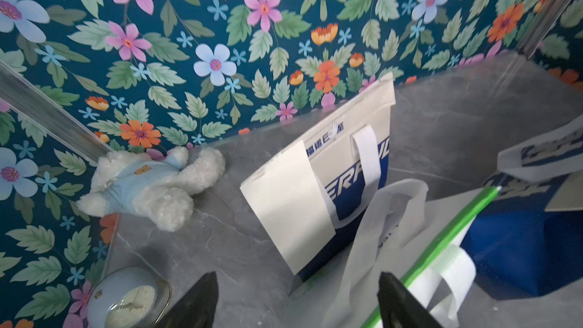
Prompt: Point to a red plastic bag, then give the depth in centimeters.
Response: I don't see any red plastic bag in this image.

Prompt: Could you tell me how far to the left or right the white-and-blue bag at (364, 133) is from the fingers? Tell me briefly.
Response: Something like 7.3 cm right.

